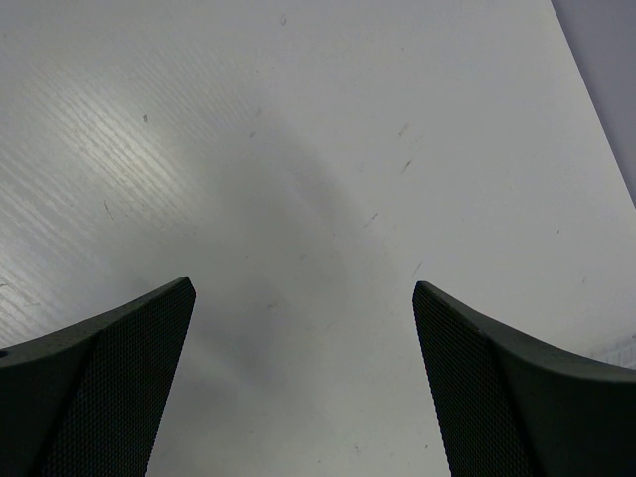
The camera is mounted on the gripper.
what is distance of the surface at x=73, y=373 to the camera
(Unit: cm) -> 7.9 centimetres
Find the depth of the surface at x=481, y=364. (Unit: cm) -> 8.8 centimetres
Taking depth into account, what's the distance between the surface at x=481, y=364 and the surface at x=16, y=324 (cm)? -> 22.4 centimetres
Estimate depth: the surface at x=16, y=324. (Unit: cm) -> 20.0 centimetres
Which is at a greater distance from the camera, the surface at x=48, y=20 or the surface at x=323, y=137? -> the surface at x=323, y=137
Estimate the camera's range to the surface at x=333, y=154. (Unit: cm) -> 28.5 centimetres
